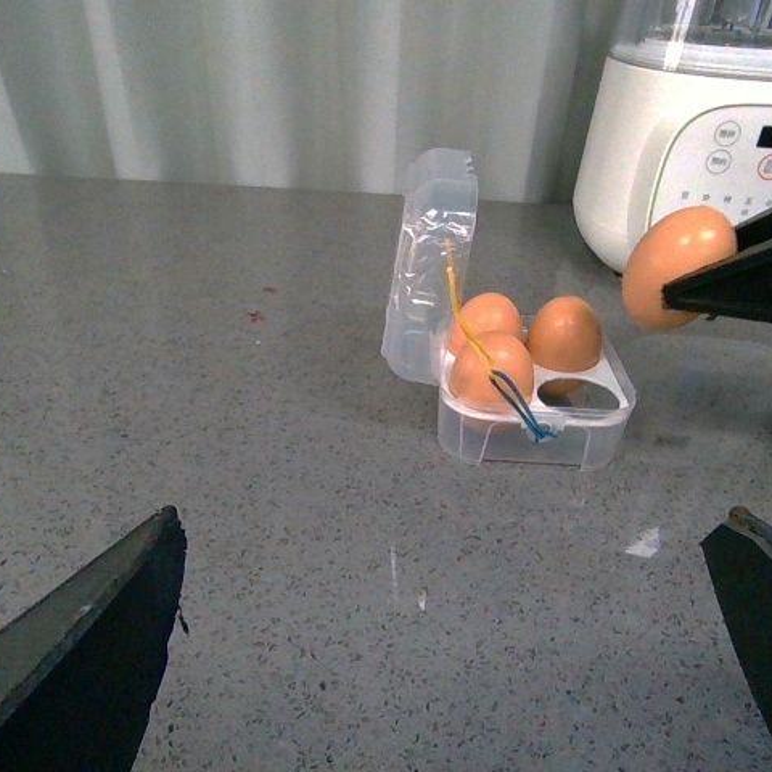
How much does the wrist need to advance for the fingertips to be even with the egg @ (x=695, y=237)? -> 18.6 centimeters.
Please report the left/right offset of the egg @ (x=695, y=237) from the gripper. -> Right by 12.0 centimeters.
